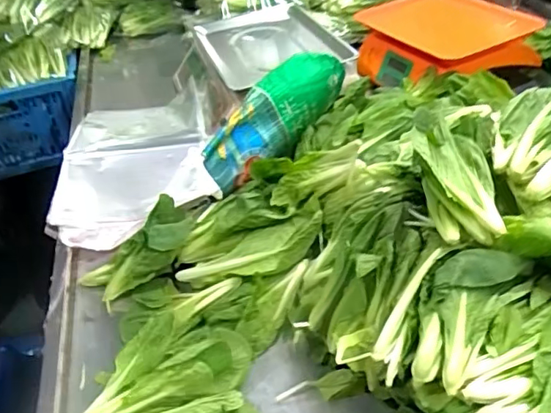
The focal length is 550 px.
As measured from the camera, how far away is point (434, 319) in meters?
0.484

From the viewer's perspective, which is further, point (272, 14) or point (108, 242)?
point (272, 14)

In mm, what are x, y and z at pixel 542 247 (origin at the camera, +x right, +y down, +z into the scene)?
(233, 36, 482)

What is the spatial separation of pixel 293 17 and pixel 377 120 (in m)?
0.468

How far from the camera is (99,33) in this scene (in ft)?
4.531

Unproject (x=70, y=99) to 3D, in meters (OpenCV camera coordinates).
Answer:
(-0.480, -0.250, 1.303)

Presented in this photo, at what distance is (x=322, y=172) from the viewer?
69.3cm

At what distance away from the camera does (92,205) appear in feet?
2.927

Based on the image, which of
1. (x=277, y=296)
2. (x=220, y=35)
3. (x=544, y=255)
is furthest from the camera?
(x=220, y=35)

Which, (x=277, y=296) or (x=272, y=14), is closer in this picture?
(x=277, y=296)

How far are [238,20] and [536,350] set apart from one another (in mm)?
935

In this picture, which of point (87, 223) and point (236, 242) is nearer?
point (236, 242)

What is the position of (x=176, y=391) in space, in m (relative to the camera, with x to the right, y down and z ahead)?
(-0.100, 0.187, 0.567)

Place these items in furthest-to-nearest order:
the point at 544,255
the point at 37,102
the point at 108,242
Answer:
1. the point at 37,102
2. the point at 108,242
3. the point at 544,255

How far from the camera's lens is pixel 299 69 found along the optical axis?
0.835 meters

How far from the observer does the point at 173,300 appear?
707mm

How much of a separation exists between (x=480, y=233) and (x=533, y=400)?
0.149m

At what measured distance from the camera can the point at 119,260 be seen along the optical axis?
739 millimetres

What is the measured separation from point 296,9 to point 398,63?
27.3 cm

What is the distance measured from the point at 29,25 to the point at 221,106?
2.139 ft

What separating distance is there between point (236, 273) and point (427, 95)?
0.476 meters

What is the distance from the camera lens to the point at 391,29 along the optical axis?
3.616 ft

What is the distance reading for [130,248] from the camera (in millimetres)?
727
